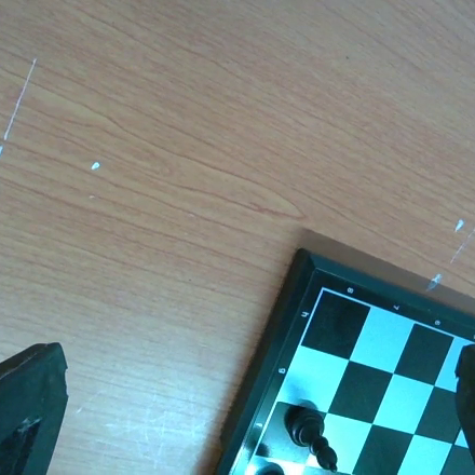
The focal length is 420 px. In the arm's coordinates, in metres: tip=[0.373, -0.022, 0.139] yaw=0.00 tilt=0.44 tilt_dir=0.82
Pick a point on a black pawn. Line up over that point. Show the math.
Black pawn: at (303, 423)
Where the gripper would land: (184, 259)
Gap right in the image ≈ 0.056 m
Gap up in the image ≈ -0.087 m
Image right, in the arm's axes = (cos(yaw), sin(yaw)) = (cos(0.00), sin(0.00)) = (1.000, 0.000)
Image up, in the arm's axes = (-sin(yaw), cos(yaw)) = (0.000, 1.000)
Move = gap right × image right + gap up × image up = 0.056 × (1.000, 0.000) + (-0.087) × (0.000, 1.000) = (0.056, -0.087) m
Target = tip + move = (0.373, -0.022) + (0.056, -0.087) = (0.429, -0.109) m
Length of the move = √(0.056² + (-0.087)²) = 0.103 m
Lined up before moving (within 0.02 m)? 0.103 ≥ 0.02, so no
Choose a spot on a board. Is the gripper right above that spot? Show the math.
Board: at (362, 350)
Where the gripper would land: (184, 259)
Gap right in the image ≈ 0.094 m
Gap up in the image ≈ -0.054 m
Image right, in the arm's axes = (cos(yaw), sin(yaw)) = (cos(0.00), sin(0.00)) = (1.000, 0.000)
Image up, in the arm's axes = (-sin(yaw), cos(yaw)) = (0.000, 1.000)
Move = gap right × image right + gap up × image up = 0.094 × (1.000, 0.000) + (-0.054) × (0.000, 1.000) = (0.094, -0.054) m
Target = tip + move = (0.373, -0.022) + (0.094, -0.054) = (0.467, -0.076) m
Length of the move = √(0.094² + (-0.054)²) = 0.108 m
Lined up (within 0.02 m)? 0.108 ≥ 0.02, so no
